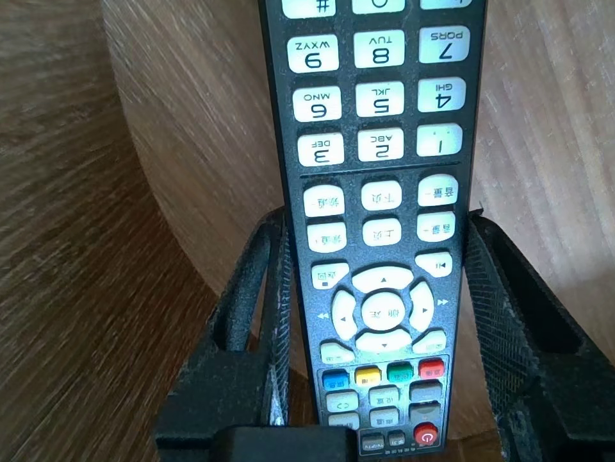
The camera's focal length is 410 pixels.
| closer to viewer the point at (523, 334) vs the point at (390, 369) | The point at (523, 334) |
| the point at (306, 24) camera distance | 90 mm |
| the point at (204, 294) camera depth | 179 mm |
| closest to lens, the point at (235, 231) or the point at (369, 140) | The point at (369, 140) |
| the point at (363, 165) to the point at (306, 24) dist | 34 mm |
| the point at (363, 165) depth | 103 mm |
